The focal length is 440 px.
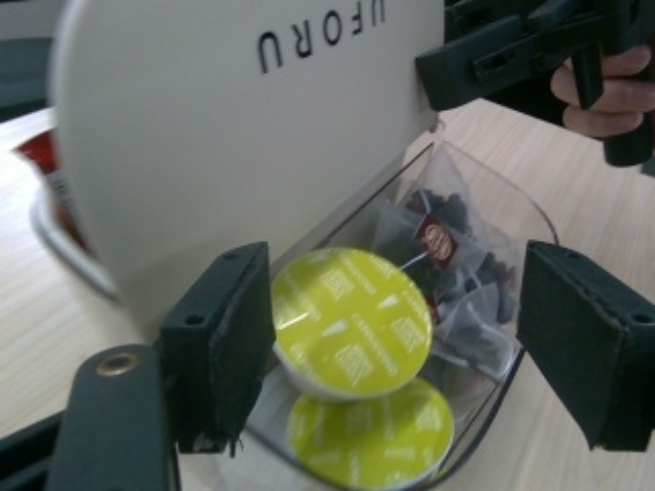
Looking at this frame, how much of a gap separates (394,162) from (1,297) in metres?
0.256

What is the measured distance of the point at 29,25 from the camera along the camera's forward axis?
1.383 metres

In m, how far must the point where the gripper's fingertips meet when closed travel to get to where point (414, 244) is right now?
0.076

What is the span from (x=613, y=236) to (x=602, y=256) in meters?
0.033

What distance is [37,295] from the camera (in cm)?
28.4

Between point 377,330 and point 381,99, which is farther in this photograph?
point 381,99

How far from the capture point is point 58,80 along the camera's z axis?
78 mm

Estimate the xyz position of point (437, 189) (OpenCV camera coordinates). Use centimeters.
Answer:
(5.2, -2.7, 20.9)

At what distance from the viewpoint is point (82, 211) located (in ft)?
0.285

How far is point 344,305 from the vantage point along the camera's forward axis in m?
0.141

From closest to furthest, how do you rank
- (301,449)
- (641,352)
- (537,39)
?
1. (641,352)
2. (301,449)
3. (537,39)

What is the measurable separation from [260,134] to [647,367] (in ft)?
0.324

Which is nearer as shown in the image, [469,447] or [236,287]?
[236,287]

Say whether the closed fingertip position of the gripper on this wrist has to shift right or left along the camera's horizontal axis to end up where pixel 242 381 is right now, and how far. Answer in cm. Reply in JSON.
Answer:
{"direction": "left", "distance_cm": 3.2}

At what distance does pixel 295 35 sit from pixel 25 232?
291mm

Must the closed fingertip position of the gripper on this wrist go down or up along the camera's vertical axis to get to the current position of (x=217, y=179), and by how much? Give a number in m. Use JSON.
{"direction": "up", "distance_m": 0.023}

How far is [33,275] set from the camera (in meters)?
0.295

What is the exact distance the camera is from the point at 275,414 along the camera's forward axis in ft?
0.544

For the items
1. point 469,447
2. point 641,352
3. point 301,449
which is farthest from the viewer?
point 469,447

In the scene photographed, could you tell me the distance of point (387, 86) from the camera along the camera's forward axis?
16.3 centimetres

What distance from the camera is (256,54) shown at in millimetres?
110

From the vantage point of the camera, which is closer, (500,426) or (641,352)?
(641,352)

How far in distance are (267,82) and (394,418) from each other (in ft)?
0.349

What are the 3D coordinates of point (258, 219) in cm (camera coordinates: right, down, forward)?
(-2.0, -0.7, 12.9)

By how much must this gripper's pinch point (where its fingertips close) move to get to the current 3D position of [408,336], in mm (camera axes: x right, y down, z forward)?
(8, 22, 26)

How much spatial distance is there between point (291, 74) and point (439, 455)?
0.387 feet

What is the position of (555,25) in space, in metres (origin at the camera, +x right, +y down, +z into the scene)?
(0.083, -0.080, 0.155)
